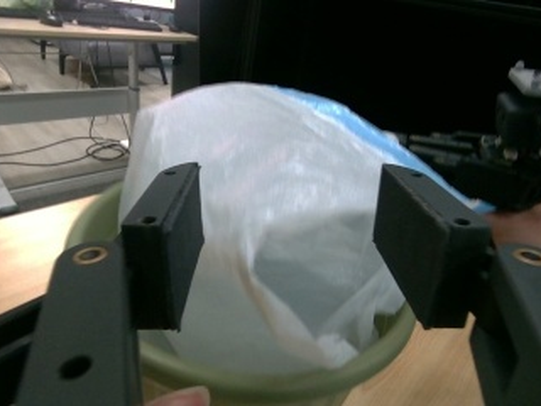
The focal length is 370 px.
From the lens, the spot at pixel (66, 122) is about 2.42 m away.
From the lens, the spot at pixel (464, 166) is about 0.26 m away.
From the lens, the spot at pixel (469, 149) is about 0.28 m away.
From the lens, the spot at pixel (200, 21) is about 1.66 m away.
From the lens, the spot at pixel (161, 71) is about 3.62 m away.
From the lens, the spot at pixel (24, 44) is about 4.02 m away.
